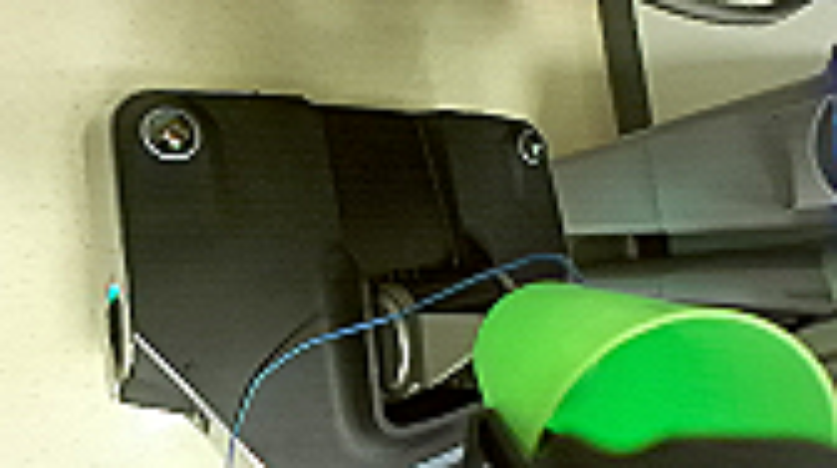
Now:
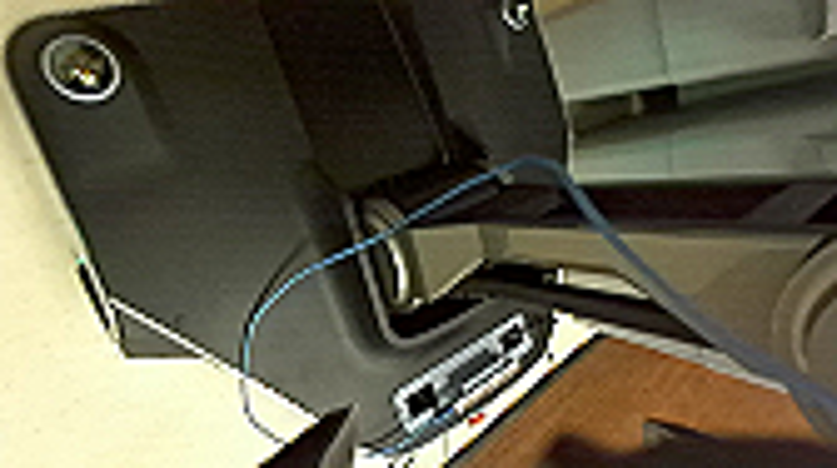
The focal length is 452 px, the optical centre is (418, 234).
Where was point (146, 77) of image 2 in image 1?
[220, 150]
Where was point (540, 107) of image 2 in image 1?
[545, 228]
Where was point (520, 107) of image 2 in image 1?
[527, 228]
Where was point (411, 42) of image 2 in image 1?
[439, 159]
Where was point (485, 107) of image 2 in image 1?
[496, 222]
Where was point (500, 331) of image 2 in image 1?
hidden
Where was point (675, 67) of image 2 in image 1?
[666, 216]
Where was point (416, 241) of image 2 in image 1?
[423, 325]
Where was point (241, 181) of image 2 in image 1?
[275, 249]
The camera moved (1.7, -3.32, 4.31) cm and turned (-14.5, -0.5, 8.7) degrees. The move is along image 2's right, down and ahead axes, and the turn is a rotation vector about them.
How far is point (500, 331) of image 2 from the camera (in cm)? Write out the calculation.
Match in image 1: hidden, so can't triangulate
Depth by eye ≈ 61.0 cm
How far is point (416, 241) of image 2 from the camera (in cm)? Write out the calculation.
Match in image 1: (423, 325)
Lens distortion: small
Corrected for the turn = (423, 325) rotated by (14.5, 0.5, -8.7) degrees = (432, 208)
Shift in y = 208 − 241 = -33 px
Pixels from centre = 208 − 234 = -26 px
Depth = (focal length × move down − pixels from centre × move ahead) / shift = (452 × (-3.32) − (-26) × 4.31) / (-33) = (-1500.64 − (-112.06)) / (-33) = -1388.58 / (-33) = 42.1 cm
